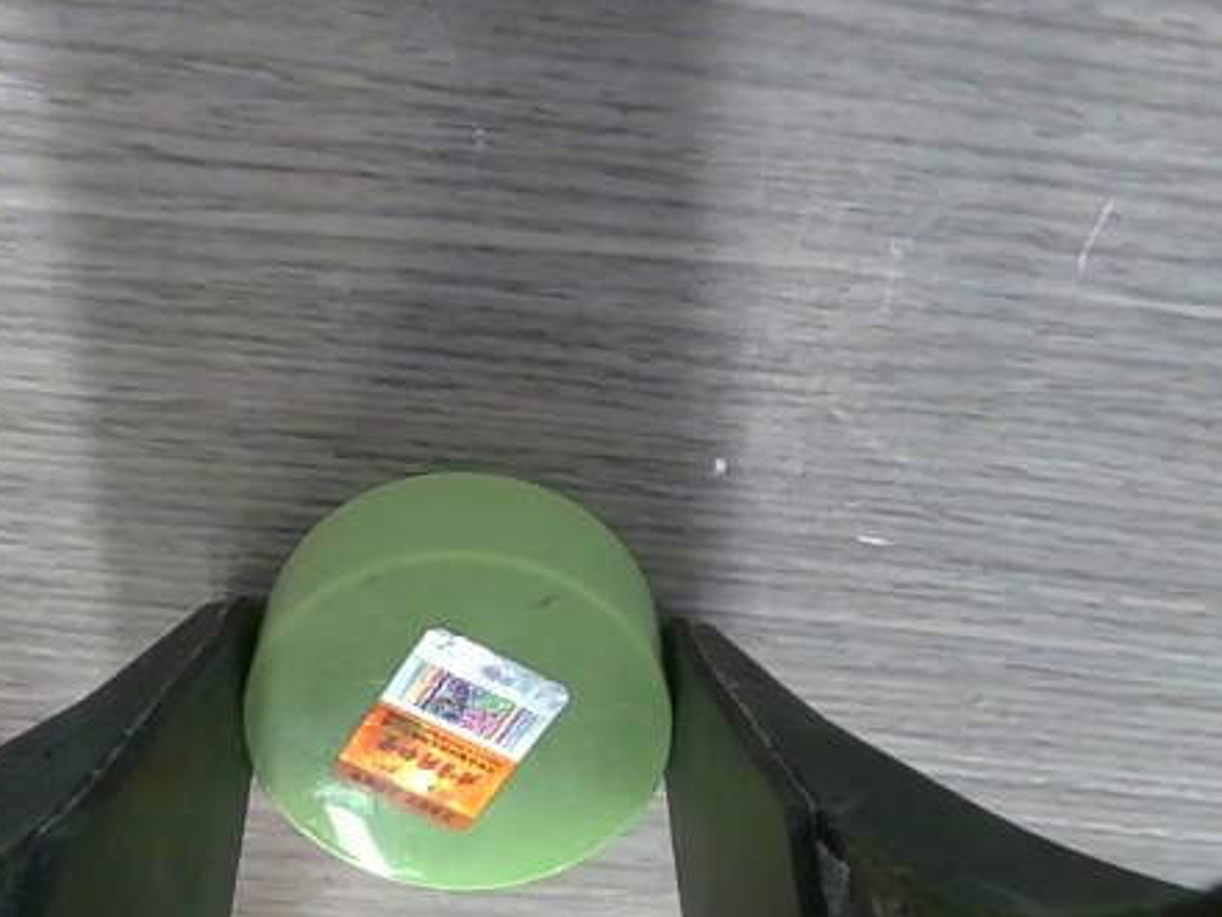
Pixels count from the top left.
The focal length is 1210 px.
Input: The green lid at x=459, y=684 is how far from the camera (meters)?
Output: The green lid at x=459, y=684 sits about 0.130 m away.
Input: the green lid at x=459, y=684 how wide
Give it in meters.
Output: Around 0.045 m, I'd say.
